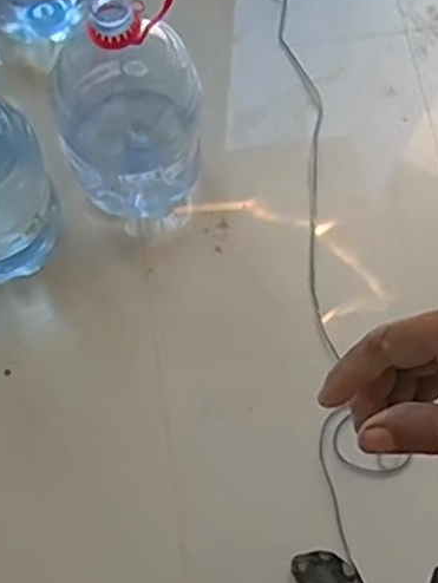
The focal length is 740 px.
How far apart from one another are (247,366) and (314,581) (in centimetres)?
37.9

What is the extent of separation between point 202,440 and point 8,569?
15.82 inches

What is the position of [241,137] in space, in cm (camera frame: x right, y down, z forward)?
(5.0, -35.5, 175.0)

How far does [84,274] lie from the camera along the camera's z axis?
1399 millimetres

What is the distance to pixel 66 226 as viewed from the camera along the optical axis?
146.0 cm

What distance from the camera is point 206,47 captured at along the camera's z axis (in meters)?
2.068

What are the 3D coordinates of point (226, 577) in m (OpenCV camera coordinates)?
(0.012, 0.478, 1.216)

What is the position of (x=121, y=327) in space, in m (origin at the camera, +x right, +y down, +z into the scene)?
(-0.178, 0.066, 1.337)

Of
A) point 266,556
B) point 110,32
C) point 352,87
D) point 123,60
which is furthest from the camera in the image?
point 352,87

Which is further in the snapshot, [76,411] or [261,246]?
[261,246]

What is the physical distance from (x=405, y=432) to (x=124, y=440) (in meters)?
0.996

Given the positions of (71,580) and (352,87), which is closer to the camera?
(71,580)

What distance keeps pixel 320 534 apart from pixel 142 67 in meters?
0.871

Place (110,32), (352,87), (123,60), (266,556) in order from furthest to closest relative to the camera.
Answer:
(352,87), (123,60), (266,556), (110,32)

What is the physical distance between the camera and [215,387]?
1.306 metres

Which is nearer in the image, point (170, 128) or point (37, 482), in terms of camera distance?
point (37, 482)

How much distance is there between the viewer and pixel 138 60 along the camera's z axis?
4.413ft

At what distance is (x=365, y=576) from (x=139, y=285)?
642 mm

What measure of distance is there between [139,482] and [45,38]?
92.1 cm

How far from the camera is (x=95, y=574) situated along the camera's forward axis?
124.0cm

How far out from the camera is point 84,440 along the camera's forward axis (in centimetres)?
127.5

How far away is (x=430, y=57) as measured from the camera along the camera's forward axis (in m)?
1.593

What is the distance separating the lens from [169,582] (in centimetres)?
122.0
